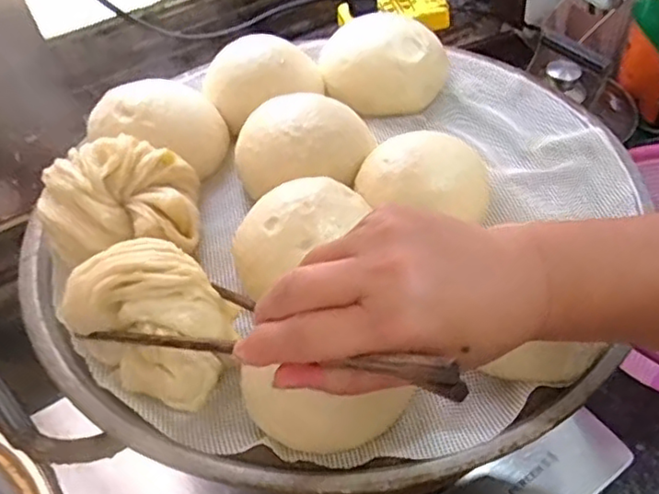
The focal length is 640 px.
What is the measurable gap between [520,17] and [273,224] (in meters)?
0.643

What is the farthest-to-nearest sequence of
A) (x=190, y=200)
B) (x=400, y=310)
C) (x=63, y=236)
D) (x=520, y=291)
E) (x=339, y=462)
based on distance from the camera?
(x=190, y=200) > (x=63, y=236) > (x=339, y=462) > (x=520, y=291) > (x=400, y=310)

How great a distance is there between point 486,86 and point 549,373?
290 millimetres

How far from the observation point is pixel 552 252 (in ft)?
0.833

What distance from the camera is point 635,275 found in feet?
0.822

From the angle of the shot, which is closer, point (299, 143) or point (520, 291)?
point (520, 291)

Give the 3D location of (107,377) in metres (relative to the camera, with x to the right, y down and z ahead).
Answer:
(-0.119, 0.072, 0.360)

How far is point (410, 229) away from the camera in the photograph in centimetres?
23.4

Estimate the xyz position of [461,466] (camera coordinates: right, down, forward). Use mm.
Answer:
(66, 110, 305)

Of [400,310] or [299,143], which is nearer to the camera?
[400,310]

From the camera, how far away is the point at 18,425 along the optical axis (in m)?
0.325

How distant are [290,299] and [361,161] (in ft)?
0.696

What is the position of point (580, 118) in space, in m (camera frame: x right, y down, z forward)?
(0.197, -0.100, 0.491)

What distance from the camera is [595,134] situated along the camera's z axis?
47.6cm

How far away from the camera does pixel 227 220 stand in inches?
17.60

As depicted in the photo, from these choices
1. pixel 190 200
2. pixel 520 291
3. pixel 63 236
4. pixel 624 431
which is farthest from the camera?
pixel 624 431

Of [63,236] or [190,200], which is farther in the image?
[190,200]

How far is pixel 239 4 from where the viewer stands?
0.832 metres

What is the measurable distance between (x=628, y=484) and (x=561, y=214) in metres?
0.282

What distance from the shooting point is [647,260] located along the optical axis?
0.250 m

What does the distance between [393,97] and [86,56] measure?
0.300 metres

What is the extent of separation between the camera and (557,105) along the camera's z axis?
508 millimetres

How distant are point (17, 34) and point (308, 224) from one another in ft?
1.174
